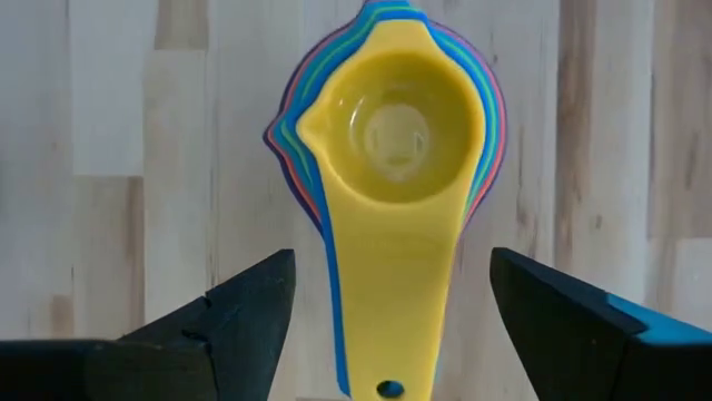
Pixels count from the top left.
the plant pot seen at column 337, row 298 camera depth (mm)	not in view
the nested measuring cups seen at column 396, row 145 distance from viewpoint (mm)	125
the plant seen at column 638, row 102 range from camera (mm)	can't see any plant
